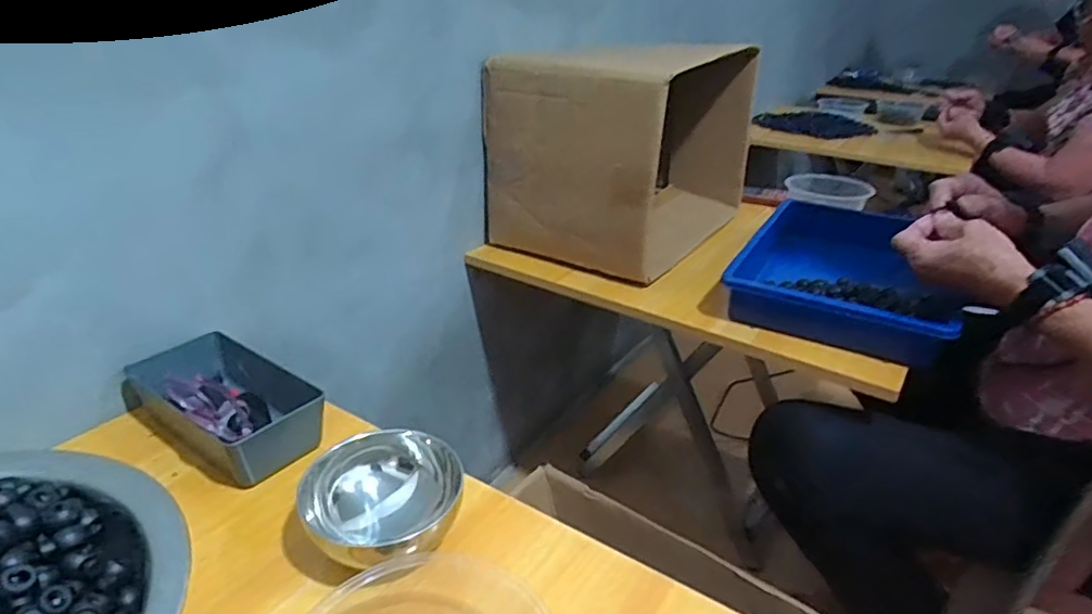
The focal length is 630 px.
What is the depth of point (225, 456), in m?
0.54
